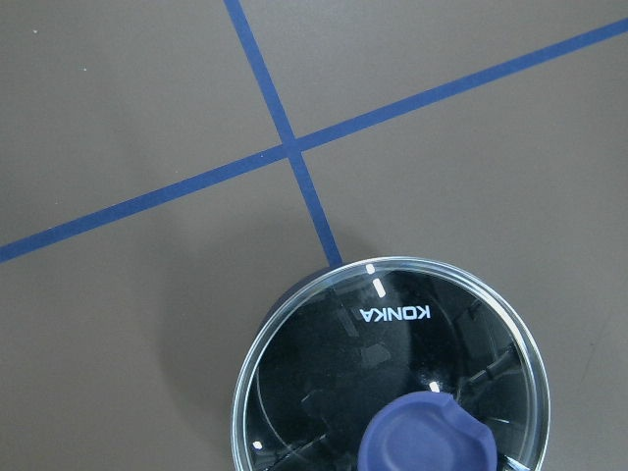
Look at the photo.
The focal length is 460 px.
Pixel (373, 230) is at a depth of 0.33 metres.
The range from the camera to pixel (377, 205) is 0.33 metres.
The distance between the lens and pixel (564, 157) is 0.35 metres.
